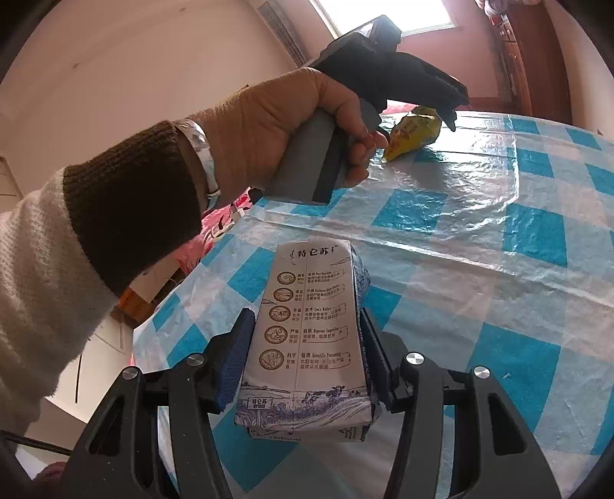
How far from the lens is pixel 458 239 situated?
147mm

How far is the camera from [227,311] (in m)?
0.211

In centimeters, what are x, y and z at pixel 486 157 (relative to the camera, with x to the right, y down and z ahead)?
(19.2, -10.5, 18.7)

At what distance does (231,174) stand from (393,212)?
5.65 inches

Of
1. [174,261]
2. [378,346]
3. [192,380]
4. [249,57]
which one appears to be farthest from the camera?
[249,57]

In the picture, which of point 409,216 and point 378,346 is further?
point 409,216

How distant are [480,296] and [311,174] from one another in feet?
0.407

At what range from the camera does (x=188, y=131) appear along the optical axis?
0.303 feet

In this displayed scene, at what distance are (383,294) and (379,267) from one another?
24 mm

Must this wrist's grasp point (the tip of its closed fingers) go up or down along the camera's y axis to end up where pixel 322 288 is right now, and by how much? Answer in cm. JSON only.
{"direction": "up", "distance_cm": 1.9}

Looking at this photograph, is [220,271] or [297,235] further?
[220,271]

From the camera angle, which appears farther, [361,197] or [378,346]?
[361,197]

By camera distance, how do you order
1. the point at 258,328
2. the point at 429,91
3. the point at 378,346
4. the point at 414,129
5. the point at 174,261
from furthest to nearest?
the point at 174,261 > the point at 414,129 > the point at 429,91 > the point at 258,328 > the point at 378,346

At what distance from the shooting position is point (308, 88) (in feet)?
0.354

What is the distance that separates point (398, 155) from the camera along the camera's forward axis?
0.868 ft

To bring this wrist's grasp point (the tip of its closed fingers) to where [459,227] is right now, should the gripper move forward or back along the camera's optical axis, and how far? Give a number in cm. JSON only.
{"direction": "forward", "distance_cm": 2.4}

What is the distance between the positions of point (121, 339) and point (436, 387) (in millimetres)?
2078

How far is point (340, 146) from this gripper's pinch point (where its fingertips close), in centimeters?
10.5

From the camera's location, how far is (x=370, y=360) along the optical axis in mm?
89

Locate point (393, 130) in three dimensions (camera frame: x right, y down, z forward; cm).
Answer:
(10.9, -16.0, 26.2)

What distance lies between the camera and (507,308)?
98mm

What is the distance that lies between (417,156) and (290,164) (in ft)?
0.654

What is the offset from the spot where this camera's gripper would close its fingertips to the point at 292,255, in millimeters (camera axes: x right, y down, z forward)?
(-11, -35, 17)

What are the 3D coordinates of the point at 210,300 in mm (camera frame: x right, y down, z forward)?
(-107, 50, 237)

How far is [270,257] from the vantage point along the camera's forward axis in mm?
238

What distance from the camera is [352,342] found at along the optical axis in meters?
0.096

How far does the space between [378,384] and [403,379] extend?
1.1 cm
